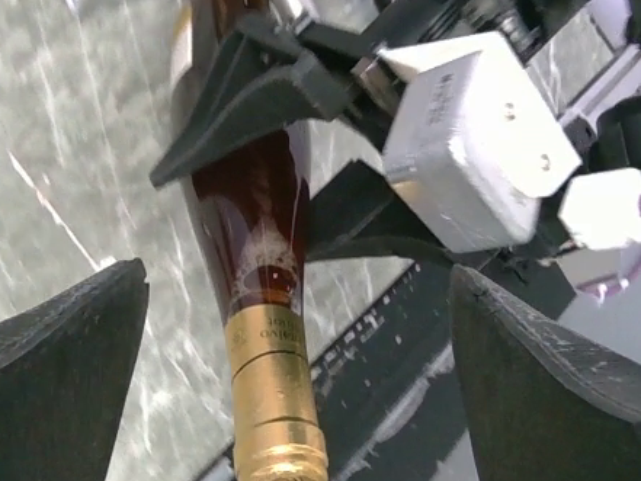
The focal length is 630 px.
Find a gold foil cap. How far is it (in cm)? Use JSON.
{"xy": [279, 436], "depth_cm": 19.1}
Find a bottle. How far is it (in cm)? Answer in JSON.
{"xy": [249, 193], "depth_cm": 26.3}
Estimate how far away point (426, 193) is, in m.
0.168
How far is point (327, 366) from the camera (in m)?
0.428
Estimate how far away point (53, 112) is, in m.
0.385
